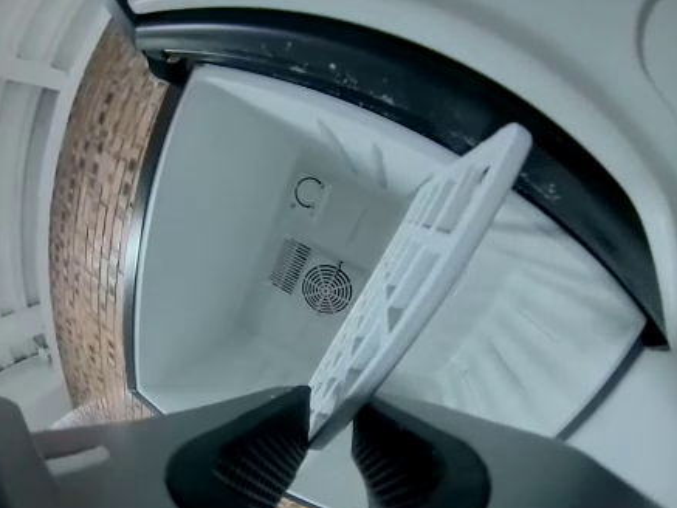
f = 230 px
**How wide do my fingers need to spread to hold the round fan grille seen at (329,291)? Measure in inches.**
3 inches

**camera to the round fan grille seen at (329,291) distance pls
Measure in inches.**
14 inches

